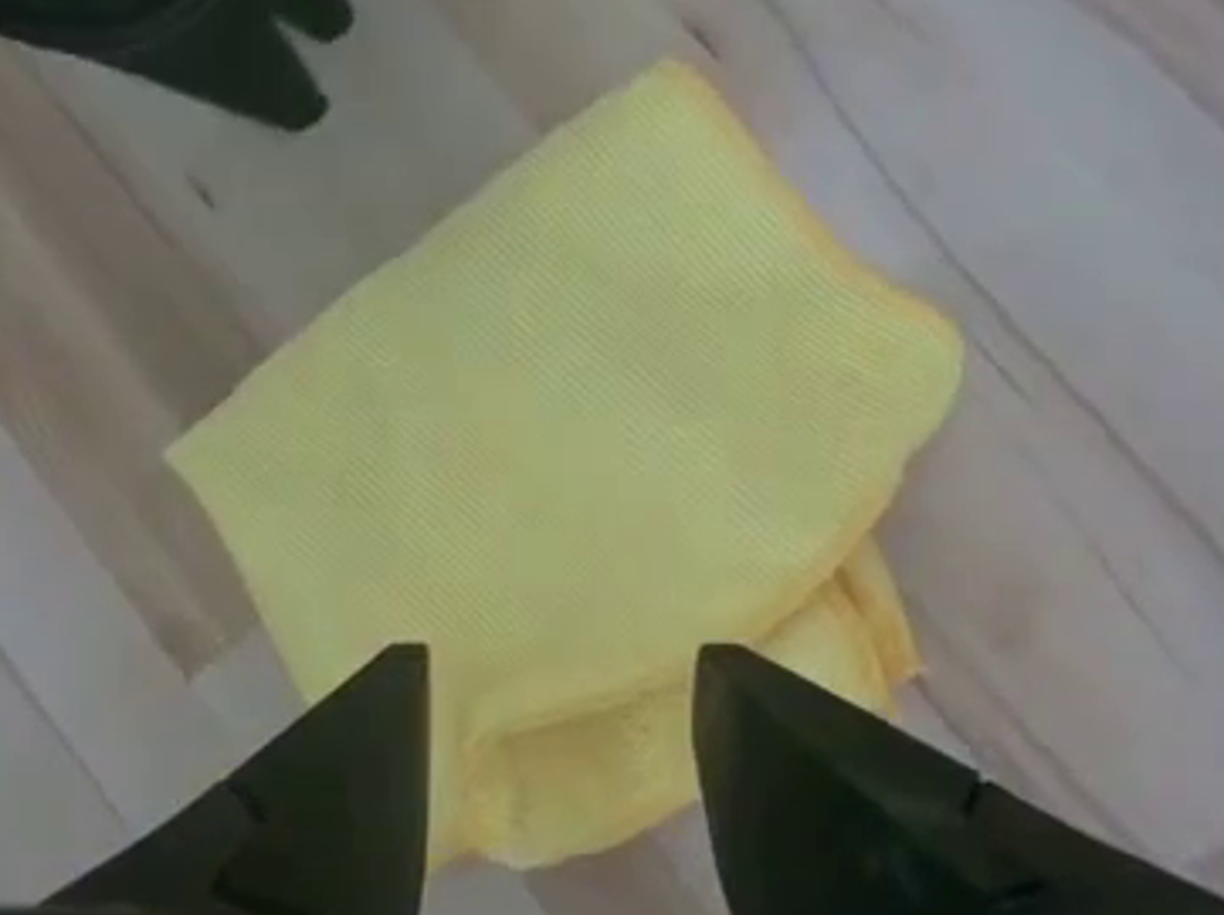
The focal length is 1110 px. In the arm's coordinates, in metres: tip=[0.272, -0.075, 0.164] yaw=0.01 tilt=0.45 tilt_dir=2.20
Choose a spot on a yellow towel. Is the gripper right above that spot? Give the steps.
Yellow towel: at (547, 472)
Going straight down, the gripper lands at: (688, 577)
Error right in the picture: about -0.034 m
Error up in the picture: about 0.025 m
Picture right, in the arm's axes = (cos(yaw), sin(yaw)) = (cos(0.01), sin(0.01)) = (1.000, 0.010)
Picture up, in the arm's axes = (-sin(yaw), cos(yaw)) = (-0.010, 1.000)
Move = error right * picture right + error up * picture up = -0.034 * (1.000, 0.010) + 0.025 * (-0.010, 1.000) = (-0.034, 0.025) m
Target = tip + move = (0.272, -0.075) + (-0.034, 0.025) = (0.238, -0.050) m
Distance to move = sqrt((-0.034)^2 + 0.025^2) = 0.042 m
Lined up (within 0.02 m)? 0.042 >= 0.02, so no
